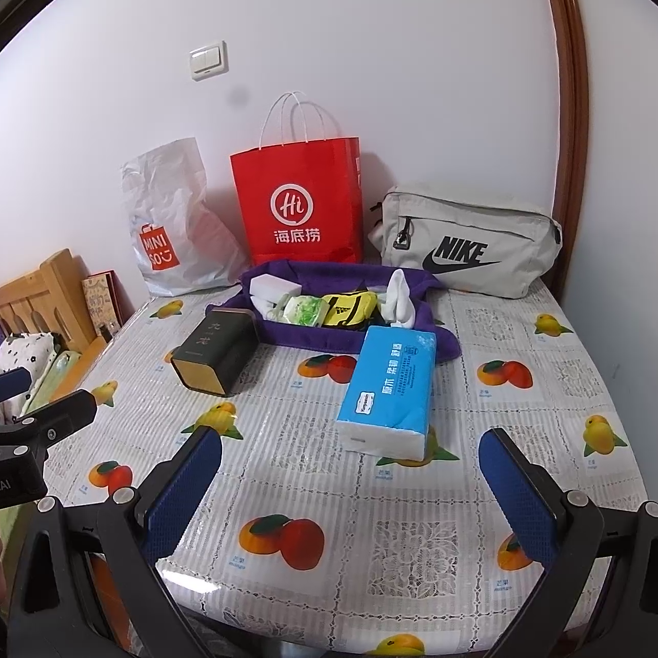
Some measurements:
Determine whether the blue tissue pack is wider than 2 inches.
yes
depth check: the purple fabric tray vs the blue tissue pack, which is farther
the purple fabric tray
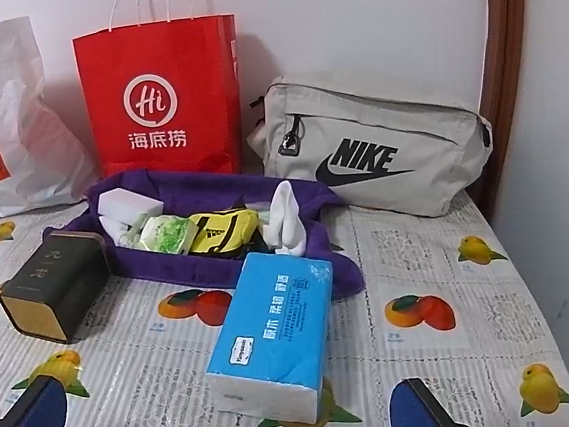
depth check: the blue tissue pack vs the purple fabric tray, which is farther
the purple fabric tray
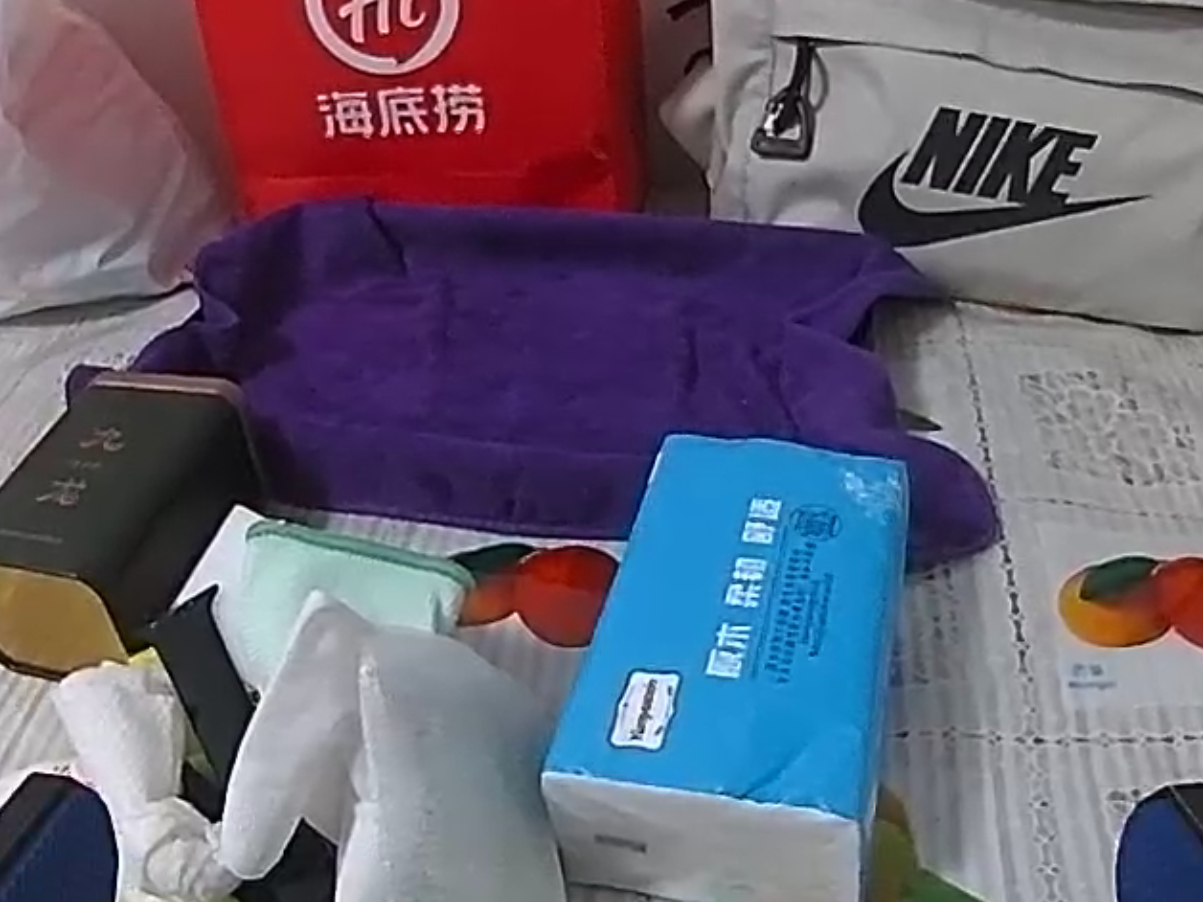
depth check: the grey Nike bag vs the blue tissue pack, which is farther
the grey Nike bag
